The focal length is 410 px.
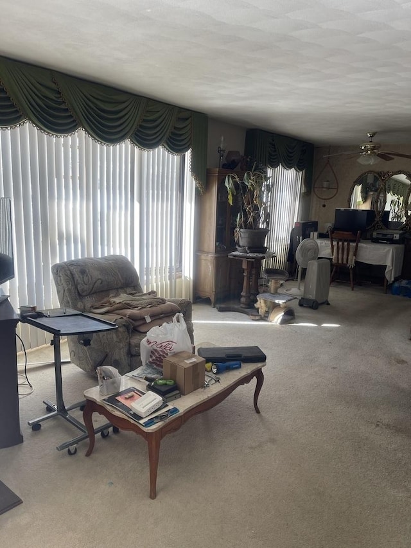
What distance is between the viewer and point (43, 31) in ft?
8.09

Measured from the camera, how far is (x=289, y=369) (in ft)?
11.3

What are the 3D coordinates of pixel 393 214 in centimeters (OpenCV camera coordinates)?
(316, -100, 696)

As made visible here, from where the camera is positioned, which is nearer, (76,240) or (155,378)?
(155,378)

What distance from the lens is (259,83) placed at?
3.46 metres

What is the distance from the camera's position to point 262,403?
9.40 feet

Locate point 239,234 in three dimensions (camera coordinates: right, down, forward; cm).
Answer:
(42, -49, 507)

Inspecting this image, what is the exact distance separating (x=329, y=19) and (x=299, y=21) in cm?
16

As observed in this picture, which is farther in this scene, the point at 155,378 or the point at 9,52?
the point at 9,52

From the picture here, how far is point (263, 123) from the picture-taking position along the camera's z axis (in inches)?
215

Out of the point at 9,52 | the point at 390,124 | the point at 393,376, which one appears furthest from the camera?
the point at 390,124

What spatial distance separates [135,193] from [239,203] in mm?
1569

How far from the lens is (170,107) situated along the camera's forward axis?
173 inches

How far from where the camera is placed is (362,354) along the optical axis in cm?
384

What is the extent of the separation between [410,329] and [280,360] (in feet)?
6.03

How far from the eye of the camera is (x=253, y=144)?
5848 mm

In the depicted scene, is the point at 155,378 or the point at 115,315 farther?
the point at 115,315

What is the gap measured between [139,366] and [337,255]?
439cm

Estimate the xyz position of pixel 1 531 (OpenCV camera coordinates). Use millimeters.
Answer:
(-856, 1081, 1739)

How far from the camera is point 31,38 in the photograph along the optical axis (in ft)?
8.50

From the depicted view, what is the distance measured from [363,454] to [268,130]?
476 cm

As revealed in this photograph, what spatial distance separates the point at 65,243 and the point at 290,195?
4530 mm

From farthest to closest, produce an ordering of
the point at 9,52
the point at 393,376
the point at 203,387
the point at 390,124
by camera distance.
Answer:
1. the point at 390,124
2. the point at 393,376
3. the point at 9,52
4. the point at 203,387
